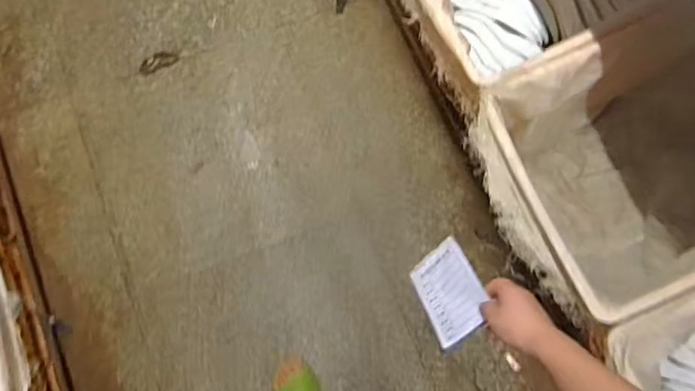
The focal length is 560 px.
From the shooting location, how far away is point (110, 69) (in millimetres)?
1648

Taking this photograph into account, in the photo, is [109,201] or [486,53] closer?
[486,53]

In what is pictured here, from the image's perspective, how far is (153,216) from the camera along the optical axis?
1503 mm

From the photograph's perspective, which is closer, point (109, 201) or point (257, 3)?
point (109, 201)

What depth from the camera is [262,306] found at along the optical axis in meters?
1.452

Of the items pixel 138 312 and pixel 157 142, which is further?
pixel 157 142

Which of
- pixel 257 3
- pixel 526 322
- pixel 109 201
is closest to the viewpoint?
pixel 526 322

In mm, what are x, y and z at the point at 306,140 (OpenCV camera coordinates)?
(-116, -154, 1587)

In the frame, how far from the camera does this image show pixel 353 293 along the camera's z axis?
4.810 feet

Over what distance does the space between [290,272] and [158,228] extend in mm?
372

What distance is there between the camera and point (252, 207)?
151.7 centimetres

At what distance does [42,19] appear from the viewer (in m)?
1.701

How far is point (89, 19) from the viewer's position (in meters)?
1.705

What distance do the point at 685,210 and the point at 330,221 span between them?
84.3cm

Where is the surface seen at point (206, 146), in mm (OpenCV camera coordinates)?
(-395, -138, 1568)

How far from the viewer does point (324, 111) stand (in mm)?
1616

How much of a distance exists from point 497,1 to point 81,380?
141.2cm

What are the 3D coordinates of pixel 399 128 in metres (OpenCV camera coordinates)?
(0.146, -0.190, 1.586)

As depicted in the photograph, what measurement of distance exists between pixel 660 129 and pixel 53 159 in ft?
5.260

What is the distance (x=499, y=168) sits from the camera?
1.044 metres

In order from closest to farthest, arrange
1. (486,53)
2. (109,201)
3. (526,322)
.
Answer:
(526,322) → (486,53) → (109,201)

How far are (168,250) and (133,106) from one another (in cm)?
44.4

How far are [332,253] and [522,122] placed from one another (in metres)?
0.589
